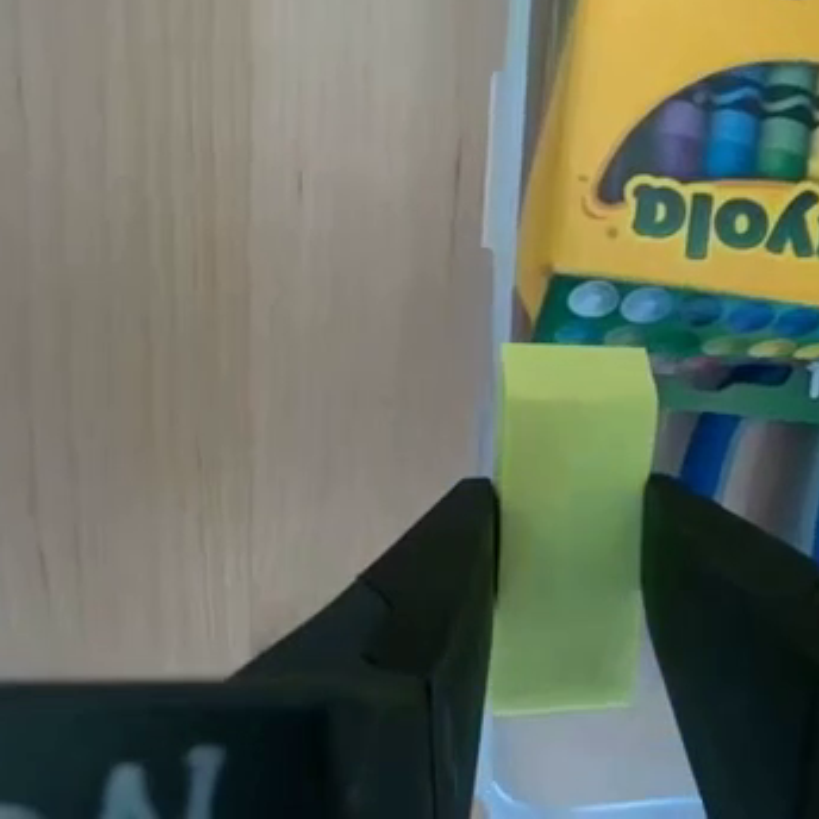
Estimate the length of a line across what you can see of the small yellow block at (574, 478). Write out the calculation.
True span ≈ 5.2 cm
Opposite edges: (563, 711), (581, 349)
Apparent span = √((581 - 563)² + (711 - 349)²) = 362 px
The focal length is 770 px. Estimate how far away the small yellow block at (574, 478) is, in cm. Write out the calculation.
Distance = focal length × true span / apparent span = 770 × 5.2 / 362 = 11.1 cm
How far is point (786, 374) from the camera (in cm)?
14.9
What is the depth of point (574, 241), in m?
0.118
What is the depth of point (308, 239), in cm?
14.0
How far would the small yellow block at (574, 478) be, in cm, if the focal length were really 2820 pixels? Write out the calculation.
Distance = focal length × true span / apparent span = 2820 × 5.2 / 362 = 40.5 cm
